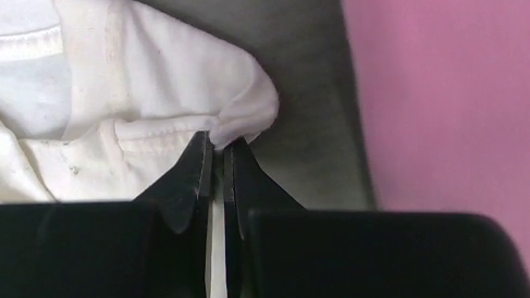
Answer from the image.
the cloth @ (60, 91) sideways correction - Left 6.5 cm
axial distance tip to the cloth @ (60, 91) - 2.8 cm
